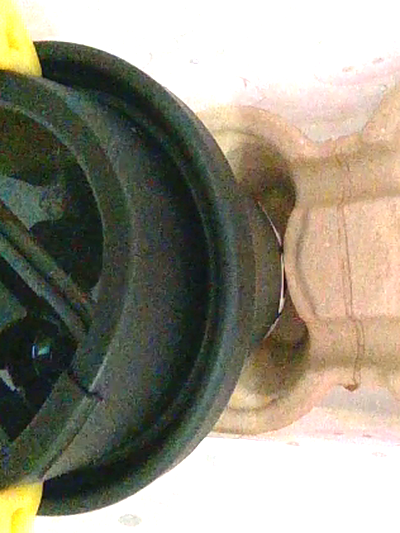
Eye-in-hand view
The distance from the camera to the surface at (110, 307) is 6.5 centimetres.
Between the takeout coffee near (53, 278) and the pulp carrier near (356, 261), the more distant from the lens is the pulp carrier.
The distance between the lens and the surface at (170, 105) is 7.9 centimetres.
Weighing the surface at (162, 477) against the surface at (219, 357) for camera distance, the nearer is the surface at (219, 357).
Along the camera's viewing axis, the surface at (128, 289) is 6.5 centimetres out.
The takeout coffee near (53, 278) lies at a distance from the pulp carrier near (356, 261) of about 9.4 centimetres.
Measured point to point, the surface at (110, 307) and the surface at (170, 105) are 3.4 centimetres apart.
